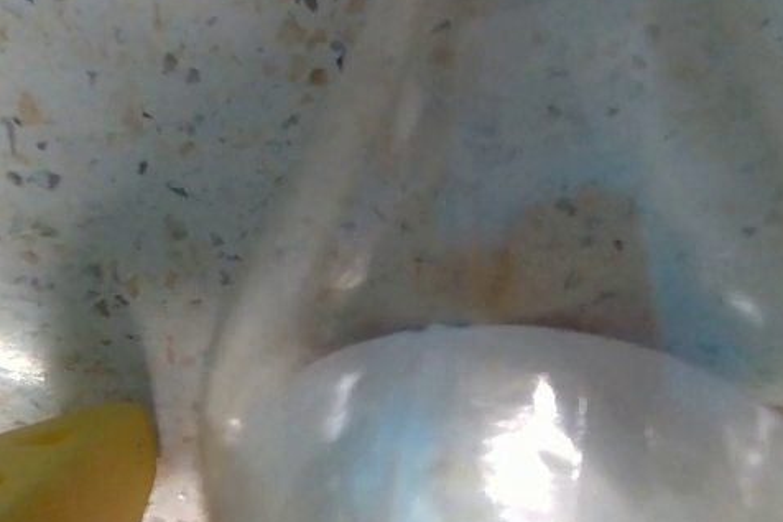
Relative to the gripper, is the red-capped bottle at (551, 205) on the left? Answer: Nope.
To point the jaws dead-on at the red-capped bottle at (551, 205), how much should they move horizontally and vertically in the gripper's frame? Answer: Right by 0.017 meters, up by 0.030 meters.
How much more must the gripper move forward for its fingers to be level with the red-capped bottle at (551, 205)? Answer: 0.014 meters.
